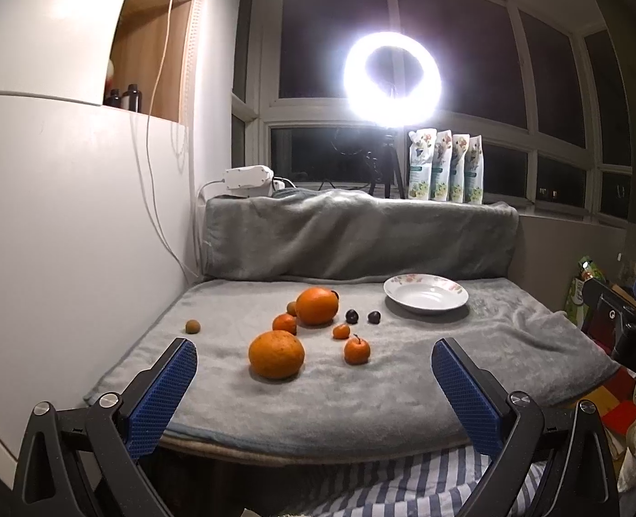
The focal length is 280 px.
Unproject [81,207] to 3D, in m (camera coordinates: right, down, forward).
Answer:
(-0.319, -0.069, 0.275)

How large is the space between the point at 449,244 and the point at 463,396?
641mm

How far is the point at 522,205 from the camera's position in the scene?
4.519ft

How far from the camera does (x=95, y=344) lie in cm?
29.3

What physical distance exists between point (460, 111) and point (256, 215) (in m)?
1.316

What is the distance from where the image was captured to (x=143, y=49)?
49.4 cm

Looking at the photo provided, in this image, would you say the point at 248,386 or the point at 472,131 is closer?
the point at 248,386

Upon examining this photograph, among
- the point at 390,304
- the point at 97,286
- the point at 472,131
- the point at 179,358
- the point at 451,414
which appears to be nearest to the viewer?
the point at 179,358

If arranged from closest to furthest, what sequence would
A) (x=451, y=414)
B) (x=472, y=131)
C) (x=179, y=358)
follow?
(x=179, y=358), (x=451, y=414), (x=472, y=131)

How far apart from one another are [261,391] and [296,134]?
131.3 cm

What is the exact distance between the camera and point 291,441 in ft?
0.804

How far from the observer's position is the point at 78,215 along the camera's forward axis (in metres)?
0.270

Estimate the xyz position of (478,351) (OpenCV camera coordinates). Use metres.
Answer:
(0.249, 0.145, 0.368)

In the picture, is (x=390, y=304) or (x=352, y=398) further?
(x=390, y=304)

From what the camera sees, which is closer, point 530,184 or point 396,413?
point 396,413

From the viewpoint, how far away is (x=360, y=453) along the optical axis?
0.799ft

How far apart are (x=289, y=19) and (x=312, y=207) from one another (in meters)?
1.278

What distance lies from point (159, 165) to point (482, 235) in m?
0.777

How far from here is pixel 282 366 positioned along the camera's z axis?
1.078 ft

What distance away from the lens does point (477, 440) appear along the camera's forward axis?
66mm

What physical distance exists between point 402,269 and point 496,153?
4.062ft

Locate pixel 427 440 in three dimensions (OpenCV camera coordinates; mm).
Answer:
(121, 200, 245)

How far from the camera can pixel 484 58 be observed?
1.134m
